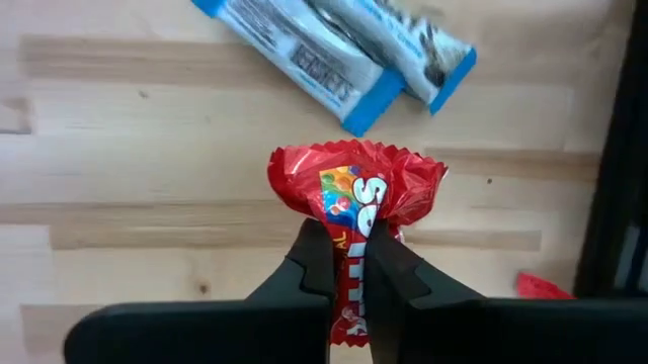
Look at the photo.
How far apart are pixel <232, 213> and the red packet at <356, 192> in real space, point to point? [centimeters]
9.2
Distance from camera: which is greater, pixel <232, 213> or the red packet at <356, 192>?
pixel <232, 213>
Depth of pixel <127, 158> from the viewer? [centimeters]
15.7
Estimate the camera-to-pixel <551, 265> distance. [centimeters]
18.3
